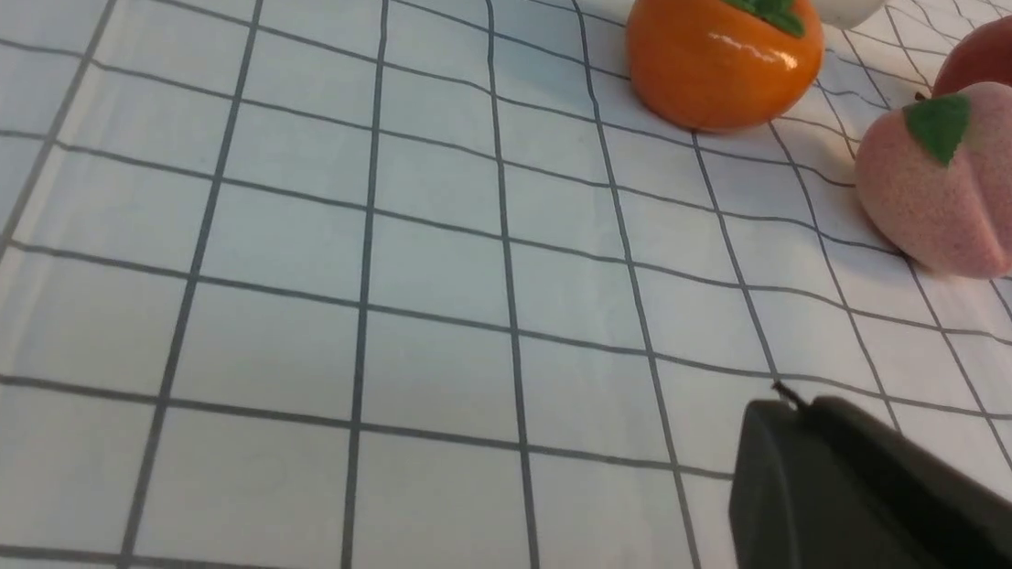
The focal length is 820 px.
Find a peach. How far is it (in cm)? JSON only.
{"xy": [956, 155], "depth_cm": 33.0}
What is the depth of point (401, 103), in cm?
31.2
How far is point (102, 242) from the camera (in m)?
0.22
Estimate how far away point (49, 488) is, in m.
0.18
